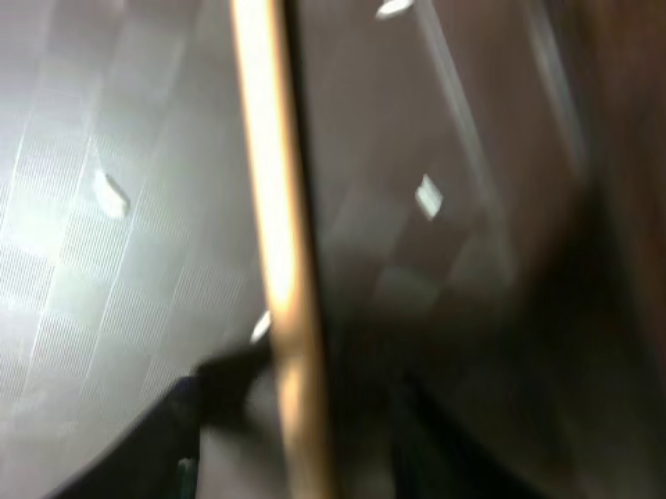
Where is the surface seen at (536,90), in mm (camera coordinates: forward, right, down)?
(82, 36, -28)

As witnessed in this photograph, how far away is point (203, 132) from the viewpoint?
82mm

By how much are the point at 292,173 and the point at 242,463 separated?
0.215ft

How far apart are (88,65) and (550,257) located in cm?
9.4

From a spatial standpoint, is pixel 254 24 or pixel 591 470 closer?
pixel 254 24

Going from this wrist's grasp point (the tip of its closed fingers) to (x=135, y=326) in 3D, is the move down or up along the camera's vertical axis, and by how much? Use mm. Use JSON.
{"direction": "up", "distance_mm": 18}

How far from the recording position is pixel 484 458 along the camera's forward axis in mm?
66

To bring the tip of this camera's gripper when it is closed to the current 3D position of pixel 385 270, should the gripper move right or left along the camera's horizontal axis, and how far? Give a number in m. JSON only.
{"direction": "right", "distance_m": 0.018}

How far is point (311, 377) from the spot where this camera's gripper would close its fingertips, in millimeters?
12

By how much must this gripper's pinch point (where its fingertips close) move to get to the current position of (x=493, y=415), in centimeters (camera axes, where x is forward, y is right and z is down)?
(0.3, 4.2, 0.1)

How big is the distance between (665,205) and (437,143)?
4.7 cm

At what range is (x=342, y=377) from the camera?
94mm

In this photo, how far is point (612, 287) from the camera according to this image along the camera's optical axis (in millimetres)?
93

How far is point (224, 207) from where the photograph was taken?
86 millimetres

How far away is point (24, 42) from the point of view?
0.253 ft

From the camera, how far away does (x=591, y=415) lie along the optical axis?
0.099 metres

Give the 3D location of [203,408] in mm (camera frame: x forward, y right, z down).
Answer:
(94, -28, 34)

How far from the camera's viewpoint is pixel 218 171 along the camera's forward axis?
84 millimetres

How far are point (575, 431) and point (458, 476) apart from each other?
0.050m

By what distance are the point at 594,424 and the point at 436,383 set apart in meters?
0.035

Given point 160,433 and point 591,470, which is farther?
point 591,470

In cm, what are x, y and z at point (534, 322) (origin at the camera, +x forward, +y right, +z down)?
(9.3, 4.0, 1.5)

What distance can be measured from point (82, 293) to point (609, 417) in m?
0.113

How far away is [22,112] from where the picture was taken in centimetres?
8.0

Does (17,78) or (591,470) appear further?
(591,470)
